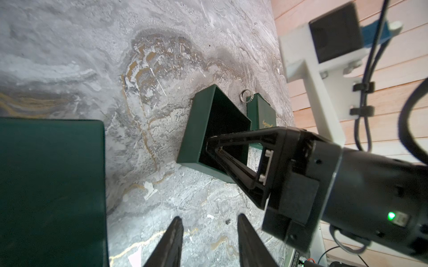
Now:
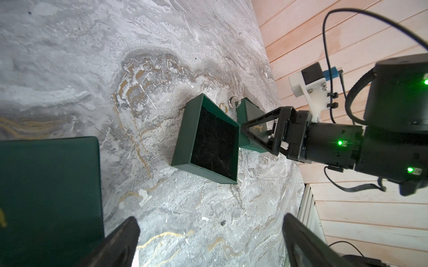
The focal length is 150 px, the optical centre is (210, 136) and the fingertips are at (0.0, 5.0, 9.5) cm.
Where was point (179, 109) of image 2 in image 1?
[190, 98]
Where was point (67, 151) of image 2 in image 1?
[68, 135]
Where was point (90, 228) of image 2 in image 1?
[92, 225]
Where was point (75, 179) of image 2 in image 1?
[77, 168]
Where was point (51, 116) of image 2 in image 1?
[52, 94]
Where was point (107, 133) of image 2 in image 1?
[113, 118]
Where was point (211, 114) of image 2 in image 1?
[222, 107]
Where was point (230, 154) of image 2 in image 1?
[239, 152]
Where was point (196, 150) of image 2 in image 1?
[205, 146]
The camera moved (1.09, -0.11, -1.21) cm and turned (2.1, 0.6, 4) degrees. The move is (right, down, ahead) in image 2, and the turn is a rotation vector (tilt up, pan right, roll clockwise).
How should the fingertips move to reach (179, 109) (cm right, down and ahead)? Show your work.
Same point in image 1: (190, 98)
Lens distortion: small
Corrected for the turn = (190, 98) rotated by (-2.1, -0.6, -4) degrees = (186, 105)
Shift in x = 186 − 179 = 7 px, too small to triangulate
Estimated depth ≈ 18.6 cm
Right of the camera ≈ -3.8 cm
Down from the camera ≈ -3.2 cm
Offset = (right, down, depth) − fingertips = (-3.8, -3.2, 18.6) − (0.0, 5.0, 9.5) = (-3.8, -8.2, 9.1) cm
Is that point where the fingertips would close? no
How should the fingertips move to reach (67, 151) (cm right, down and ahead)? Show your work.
Same point in image 1: (68, 135)
Lens distortion: small
Corrected for the turn = (68, 135) rotated by (-2.1, -0.6, -4) degrees = (65, 151)
Shift in x = 65 − 67 = -2 px, too small to triangulate
Estimated depth ≈ 8.1 cm
Right of the camera = (x − centre x) × depth / focal length = (67 − 210) × 8.1 / 150 = -7.7 cm
Down from the camera = (y − centre y) × depth / focal length = (151 − 136) × 8.1 / 150 = 0.8 cm
Offset = (right, down, depth) − fingertips = (-7.7, 0.8, 8.1) − (0.0, 5.0, 9.5) = (-7.7, -4.2, -1.4) cm
Is that point where the fingertips would close? no
